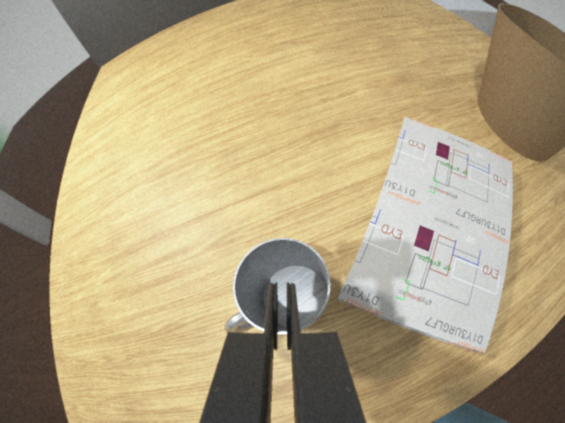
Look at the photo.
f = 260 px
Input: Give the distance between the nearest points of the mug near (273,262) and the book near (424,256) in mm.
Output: 8
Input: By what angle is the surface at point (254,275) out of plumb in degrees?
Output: 1
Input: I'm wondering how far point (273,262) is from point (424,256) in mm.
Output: 148
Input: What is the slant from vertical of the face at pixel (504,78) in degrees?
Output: 7
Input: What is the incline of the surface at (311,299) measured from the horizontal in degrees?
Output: 0
